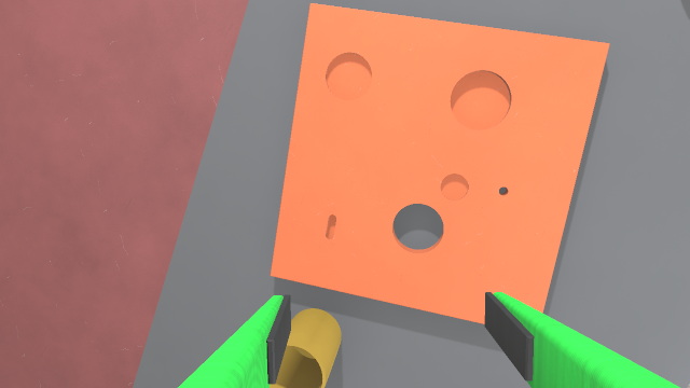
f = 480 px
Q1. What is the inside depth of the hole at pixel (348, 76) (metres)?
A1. 0.003

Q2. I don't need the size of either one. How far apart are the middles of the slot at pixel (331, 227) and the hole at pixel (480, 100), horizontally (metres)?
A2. 0.132

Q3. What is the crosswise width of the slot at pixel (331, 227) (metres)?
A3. 0.006

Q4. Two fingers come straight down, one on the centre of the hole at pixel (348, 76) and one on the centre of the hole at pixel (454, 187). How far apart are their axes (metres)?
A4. 0.103

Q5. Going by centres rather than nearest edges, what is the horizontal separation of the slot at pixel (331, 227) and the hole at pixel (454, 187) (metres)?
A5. 0.090

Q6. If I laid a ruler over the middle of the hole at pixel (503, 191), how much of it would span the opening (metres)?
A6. 0.006

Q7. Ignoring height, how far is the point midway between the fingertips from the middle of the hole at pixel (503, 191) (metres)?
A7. 0.066

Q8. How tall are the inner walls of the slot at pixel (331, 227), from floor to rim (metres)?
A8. 0.005

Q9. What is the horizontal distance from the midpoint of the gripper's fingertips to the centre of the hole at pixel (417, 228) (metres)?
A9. 0.008

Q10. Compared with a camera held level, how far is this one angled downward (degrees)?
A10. 77

